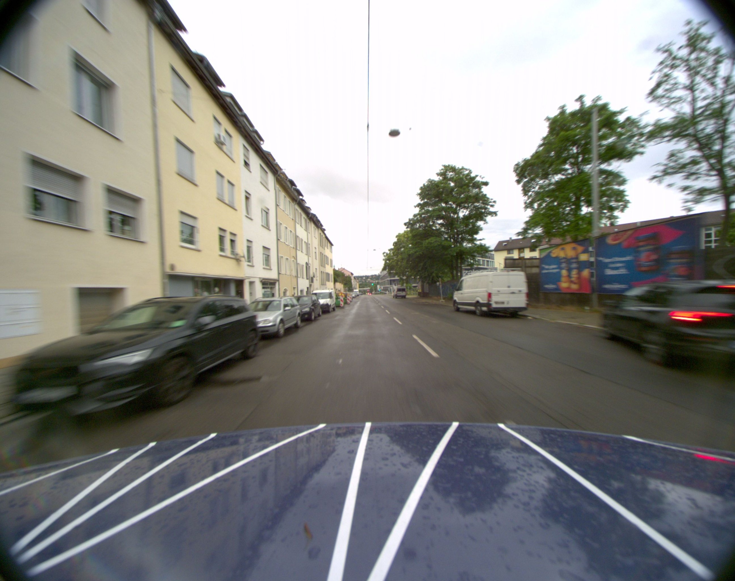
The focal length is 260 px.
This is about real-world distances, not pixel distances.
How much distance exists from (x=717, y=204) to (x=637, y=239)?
29.0ft

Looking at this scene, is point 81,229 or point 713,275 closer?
point 81,229

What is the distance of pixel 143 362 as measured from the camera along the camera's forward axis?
139 inches

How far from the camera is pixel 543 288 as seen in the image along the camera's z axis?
15356 millimetres

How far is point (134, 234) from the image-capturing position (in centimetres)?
879

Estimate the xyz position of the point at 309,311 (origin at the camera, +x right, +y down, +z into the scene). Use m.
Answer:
(-3.29, 0.98, 14.29)

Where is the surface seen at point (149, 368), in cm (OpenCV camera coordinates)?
(-289, 98, 339)

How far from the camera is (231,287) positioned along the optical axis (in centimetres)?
1499

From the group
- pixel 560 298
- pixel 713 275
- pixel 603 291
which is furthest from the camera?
pixel 560 298

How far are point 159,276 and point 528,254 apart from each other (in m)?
88.7

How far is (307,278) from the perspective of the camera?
34818 millimetres

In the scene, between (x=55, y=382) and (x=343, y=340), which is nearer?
(x=55, y=382)

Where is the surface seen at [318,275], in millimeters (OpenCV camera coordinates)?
(-8204, -2846, 41761)

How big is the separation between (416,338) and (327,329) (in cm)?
425

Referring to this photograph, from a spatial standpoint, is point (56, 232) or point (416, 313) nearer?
point (56, 232)

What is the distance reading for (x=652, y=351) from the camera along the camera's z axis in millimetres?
4564

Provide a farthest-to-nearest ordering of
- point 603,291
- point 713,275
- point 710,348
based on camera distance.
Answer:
1. point 603,291
2. point 713,275
3. point 710,348

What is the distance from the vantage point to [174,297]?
10469 mm

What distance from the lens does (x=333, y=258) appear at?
2412 inches

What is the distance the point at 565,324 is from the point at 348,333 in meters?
9.36

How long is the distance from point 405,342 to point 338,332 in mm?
3160

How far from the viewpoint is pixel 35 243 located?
5977 mm

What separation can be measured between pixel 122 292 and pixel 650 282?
59.4 ft
